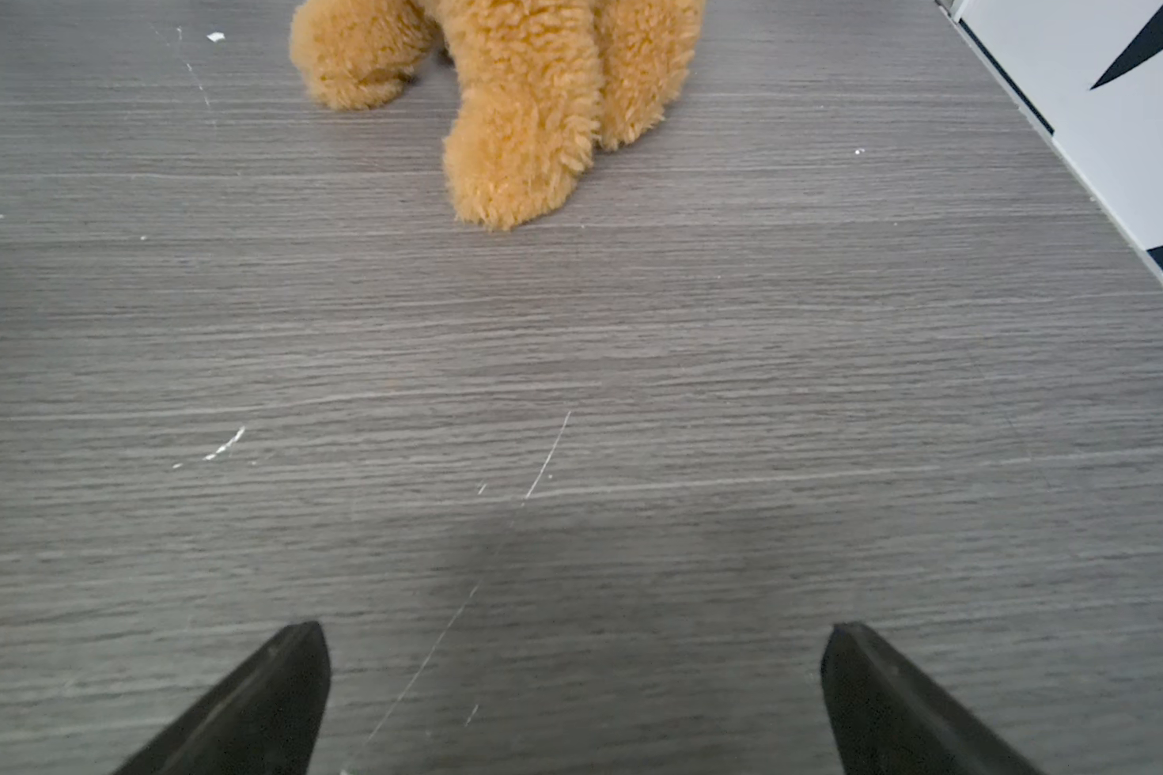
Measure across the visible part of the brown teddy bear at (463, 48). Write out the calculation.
Actual size ≈ 16.6 cm
Edge pixels: (291, 48), (694, 48)
Size in pixels = 694 - 291 = 403 px
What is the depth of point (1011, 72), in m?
0.373
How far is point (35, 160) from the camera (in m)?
0.209
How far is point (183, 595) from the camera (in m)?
0.131
